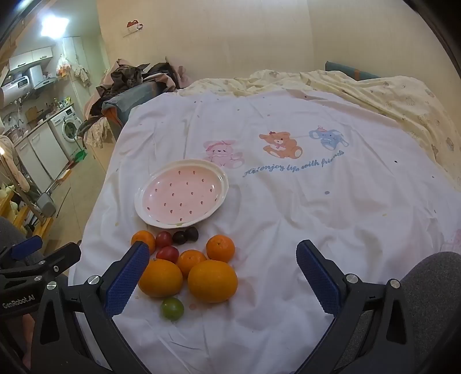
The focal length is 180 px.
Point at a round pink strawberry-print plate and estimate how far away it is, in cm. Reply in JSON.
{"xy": [184, 192], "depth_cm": 38.2}
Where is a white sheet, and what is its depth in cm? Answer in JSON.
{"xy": [360, 227], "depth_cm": 23.5}
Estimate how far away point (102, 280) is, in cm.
6.2
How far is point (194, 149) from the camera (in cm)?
49.1
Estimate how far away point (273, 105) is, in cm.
66.2
